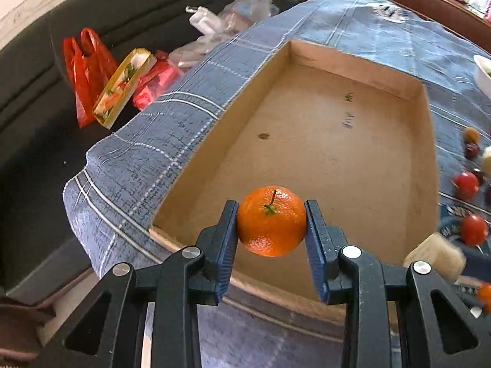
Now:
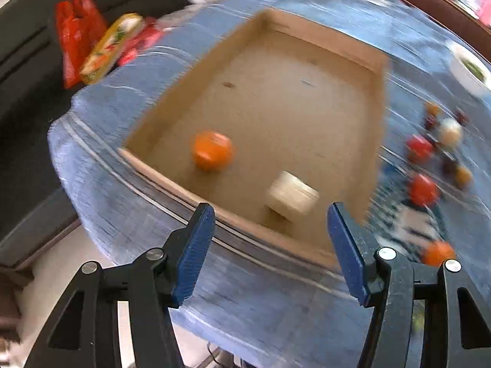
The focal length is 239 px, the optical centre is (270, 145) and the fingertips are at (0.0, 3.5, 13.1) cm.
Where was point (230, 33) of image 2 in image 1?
[254, 72]
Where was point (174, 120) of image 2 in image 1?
[204, 184]
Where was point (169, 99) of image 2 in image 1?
[195, 160]
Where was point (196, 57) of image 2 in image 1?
[219, 105]
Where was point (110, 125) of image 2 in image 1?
[130, 193]
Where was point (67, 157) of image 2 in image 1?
[86, 226]
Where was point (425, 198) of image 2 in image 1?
[477, 237]
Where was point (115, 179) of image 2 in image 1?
[144, 257]
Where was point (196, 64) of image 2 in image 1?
[221, 114]
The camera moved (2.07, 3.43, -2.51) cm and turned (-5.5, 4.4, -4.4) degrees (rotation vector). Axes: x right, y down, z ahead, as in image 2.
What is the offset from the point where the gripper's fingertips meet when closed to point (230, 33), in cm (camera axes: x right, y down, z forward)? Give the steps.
Same point in image 1: (254, 72)
Lens distortion: too large to triangulate
Depth ≈ 27.2 cm
Right of the camera ≈ -5.0 cm
Down from the camera ≈ -14.1 cm
From the fingertips = (right, down, depth) − fingertips = (-5.0, -14.1, 27.2) − (0.0, 3.5, 13.1) = (-5.0, -17.6, 14.1) cm
Is that point where the fingertips would close? no
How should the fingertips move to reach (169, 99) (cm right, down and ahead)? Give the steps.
Same point in image 1: (195, 160)
Lens distortion: too large to triangulate
Depth ≈ 21.2 cm
Right of the camera ≈ -9.7 cm
Down from the camera ≈ -4.4 cm
From the fingertips = (right, down, depth) − fingertips = (-9.7, -4.4, 21.2) − (0.0, 3.5, 13.1) = (-9.7, -7.9, 8.1) cm
Is that point where the fingertips would close? no
